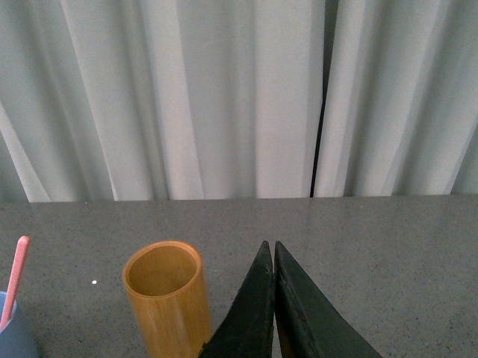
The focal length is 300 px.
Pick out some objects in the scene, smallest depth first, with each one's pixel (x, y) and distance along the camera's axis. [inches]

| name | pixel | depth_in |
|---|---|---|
| pink stick | [22, 245] | 9.1 |
| orange cup | [163, 282] | 14.1 |

